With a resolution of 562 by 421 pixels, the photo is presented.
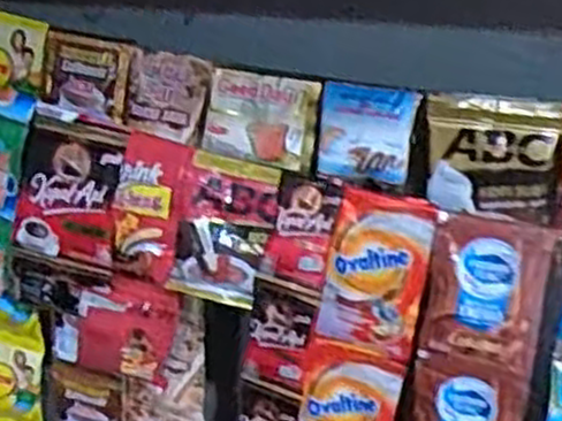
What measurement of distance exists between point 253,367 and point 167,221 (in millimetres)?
125

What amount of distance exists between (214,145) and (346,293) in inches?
5.64

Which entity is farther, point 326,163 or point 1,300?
point 1,300

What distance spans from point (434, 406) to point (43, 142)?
1.121 feet

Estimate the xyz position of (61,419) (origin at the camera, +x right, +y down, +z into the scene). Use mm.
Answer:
(-203, 193, 804)

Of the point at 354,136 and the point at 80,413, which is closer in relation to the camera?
the point at 354,136

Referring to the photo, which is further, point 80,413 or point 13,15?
point 80,413

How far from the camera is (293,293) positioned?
617 millimetres

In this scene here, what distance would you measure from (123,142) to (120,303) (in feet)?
0.436

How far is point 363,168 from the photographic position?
0.607m

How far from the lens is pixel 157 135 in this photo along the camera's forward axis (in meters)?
0.650

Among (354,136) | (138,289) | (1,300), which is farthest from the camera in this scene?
(1,300)

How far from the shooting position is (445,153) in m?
0.598

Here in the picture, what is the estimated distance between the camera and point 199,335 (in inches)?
28.75

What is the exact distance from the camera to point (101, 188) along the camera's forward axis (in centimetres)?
63.8

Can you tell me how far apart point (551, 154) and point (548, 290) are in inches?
3.67

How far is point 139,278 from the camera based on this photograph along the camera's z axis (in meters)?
0.655

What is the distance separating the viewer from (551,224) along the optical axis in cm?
59.1

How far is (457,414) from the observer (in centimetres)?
62.1

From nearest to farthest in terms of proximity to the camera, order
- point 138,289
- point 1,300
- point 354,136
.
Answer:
point 354,136 → point 138,289 → point 1,300

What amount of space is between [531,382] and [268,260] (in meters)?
0.196

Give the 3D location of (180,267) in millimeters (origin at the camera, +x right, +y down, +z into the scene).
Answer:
(-74, 42, 640)

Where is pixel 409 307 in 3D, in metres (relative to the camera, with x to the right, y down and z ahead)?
(0.089, 0.068, 0.615)
